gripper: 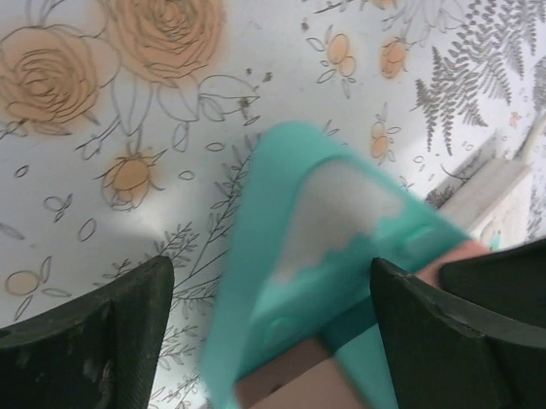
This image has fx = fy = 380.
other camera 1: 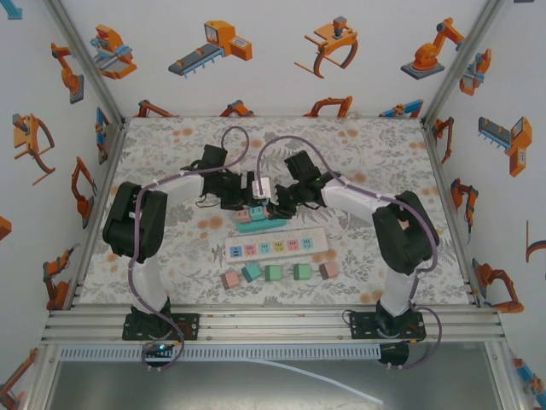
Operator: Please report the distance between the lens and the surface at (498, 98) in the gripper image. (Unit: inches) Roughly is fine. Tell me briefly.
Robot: Maybe 11 inches.
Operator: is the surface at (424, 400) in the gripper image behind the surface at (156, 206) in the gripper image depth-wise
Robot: No.
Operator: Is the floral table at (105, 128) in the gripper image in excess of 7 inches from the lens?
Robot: No.
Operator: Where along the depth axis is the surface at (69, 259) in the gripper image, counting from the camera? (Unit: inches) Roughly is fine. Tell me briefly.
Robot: Somewhere near 5 inches.
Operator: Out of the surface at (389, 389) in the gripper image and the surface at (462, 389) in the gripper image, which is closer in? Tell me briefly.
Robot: The surface at (462, 389) in the gripper image is closest.
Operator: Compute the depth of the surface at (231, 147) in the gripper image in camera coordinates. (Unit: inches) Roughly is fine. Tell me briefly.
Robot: 6 inches, roughly.
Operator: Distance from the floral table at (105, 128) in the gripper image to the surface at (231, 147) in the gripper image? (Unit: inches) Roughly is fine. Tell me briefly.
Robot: It's about 2 inches.
